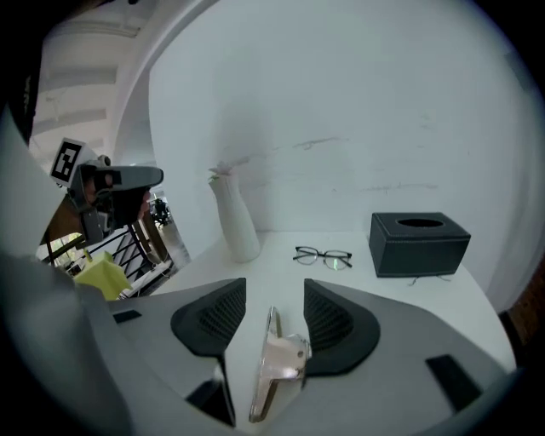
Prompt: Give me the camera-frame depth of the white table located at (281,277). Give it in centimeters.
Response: 28.3 centimetres

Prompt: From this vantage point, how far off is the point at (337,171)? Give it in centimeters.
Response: 34.4 centimetres

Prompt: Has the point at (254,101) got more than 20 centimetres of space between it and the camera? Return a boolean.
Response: true

